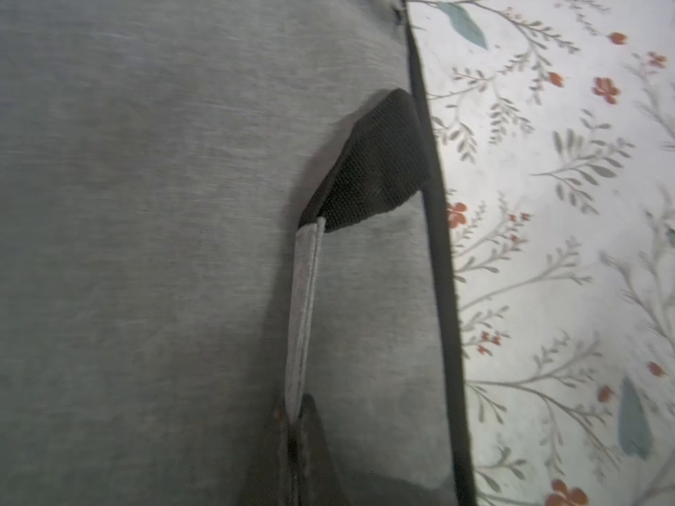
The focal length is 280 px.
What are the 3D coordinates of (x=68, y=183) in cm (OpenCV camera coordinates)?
(-9.2, -2.2, 8.6)

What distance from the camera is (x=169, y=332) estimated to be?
0.281 feet

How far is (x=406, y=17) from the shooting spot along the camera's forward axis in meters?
0.150

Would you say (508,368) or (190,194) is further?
(508,368)

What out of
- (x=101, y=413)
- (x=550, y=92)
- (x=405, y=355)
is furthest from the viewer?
(x=550, y=92)

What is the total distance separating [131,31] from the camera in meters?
0.096

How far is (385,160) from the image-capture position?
12.0 cm

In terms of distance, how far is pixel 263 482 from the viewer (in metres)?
0.059

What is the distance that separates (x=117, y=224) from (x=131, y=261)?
0.044 feet

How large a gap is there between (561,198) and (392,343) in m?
0.109

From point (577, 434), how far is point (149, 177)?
0.189 metres

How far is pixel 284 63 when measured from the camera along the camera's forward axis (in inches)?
4.48

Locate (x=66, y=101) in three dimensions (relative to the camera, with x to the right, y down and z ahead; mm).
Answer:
(-98, -51, 90)

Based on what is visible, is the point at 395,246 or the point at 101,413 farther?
the point at 395,246

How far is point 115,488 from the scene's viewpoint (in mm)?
75

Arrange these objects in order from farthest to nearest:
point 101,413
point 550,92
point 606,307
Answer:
point 550,92 → point 606,307 → point 101,413

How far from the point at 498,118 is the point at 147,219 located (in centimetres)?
16.6

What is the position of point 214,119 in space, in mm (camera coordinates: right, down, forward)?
(-47, -47, 102)

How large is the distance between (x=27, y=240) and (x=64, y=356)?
3.8cm

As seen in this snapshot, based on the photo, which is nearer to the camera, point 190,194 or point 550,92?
point 190,194

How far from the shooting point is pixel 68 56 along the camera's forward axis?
0.091 metres

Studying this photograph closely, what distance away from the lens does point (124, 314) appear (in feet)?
0.274

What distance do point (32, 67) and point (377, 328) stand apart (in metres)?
0.155
